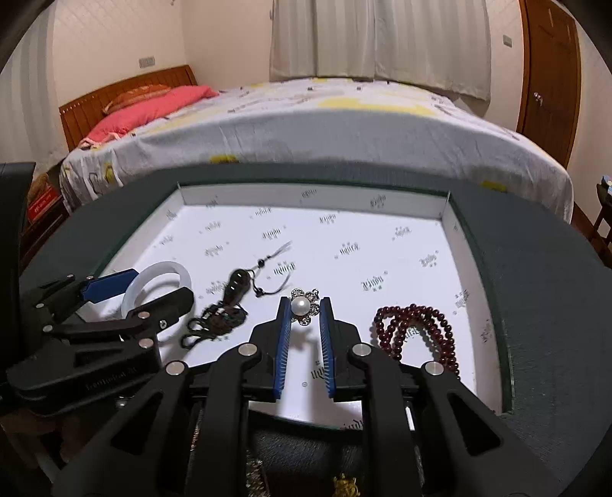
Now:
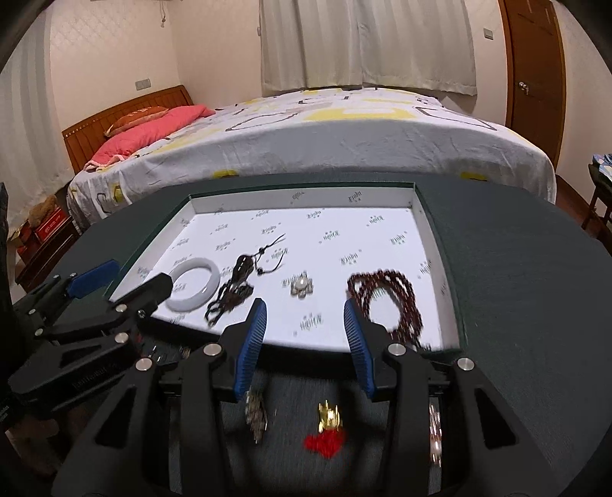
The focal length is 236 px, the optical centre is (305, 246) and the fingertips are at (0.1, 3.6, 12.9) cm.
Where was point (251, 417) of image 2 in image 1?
[250, 485]
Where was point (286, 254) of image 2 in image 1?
[293, 271]
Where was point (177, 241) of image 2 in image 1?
[160, 238]
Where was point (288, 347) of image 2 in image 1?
[291, 420]
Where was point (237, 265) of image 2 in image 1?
[231, 283]
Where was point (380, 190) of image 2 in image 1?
[408, 197]
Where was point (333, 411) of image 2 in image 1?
[350, 484]
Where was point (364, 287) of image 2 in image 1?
[393, 325]
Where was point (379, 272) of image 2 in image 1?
[413, 307]
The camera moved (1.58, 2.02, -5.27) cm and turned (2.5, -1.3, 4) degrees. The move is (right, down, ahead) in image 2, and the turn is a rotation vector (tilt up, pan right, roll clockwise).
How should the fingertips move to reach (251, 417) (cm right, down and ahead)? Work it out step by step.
Match in image 1: (250, 485)
Lens distortion: too large to triangulate
Depth ≈ 12.6 cm
Right of the camera ≈ -3.7 cm
Down from the camera ≈ 11.6 cm
From the fingertips = (right, down, depth) - fingertips = (-3.7, 11.6, 12.6) - (0.1, 3.6, 12.9) = (-3.8, 8.0, -0.3) cm
Between the fingers? no
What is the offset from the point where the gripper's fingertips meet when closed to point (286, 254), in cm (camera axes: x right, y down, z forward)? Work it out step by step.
Match in image 1: (293, 271)
Lens distortion: small
Without the rotation = (293, 271) rotated by (-2.5, 1.3, -4) degrees = (300, 282)
Shift in y = 282 - 254 = 28 px
Pixels from centre = 282 - 246 = 36 px
Depth = (focal length * move down - pixels from centre * move ahead) / shift = (236 * 2.02 - 36 * (-5.27)) / 28 = (476.72 - (-189.72)) / 28 = 666.44 / 28 = 23.8 cm
Right of the camera = (x - centre x) * depth / focal length = (286 - 305) * 23.8 / 236 = -1.9 cm
Down from the camera = (y - centre y) * depth / focal length = (254 - 246) * 23.8 / 236 = 0.8 cm
From the fingertips = (right, down, depth) - fingertips = (-1.9, 0.8, 23.8) - (0.1, 3.6, 12.9) = (-2.0, -2.8, 10.9) cm
Between the fingers? no
